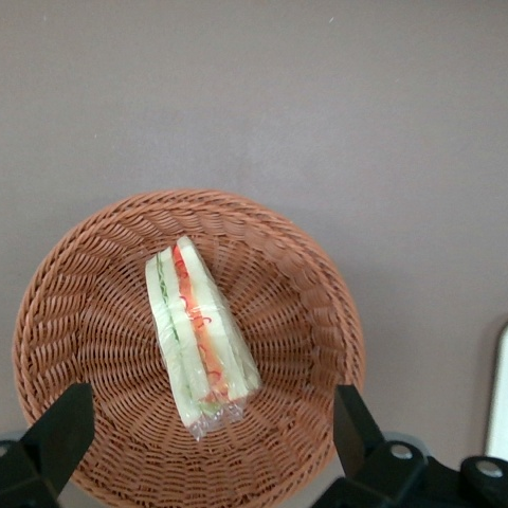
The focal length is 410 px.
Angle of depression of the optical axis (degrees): 84
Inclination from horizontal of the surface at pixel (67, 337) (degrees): 61
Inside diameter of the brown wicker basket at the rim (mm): 261
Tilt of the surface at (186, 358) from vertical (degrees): 45
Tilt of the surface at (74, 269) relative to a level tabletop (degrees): 62
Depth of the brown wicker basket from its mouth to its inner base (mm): 45
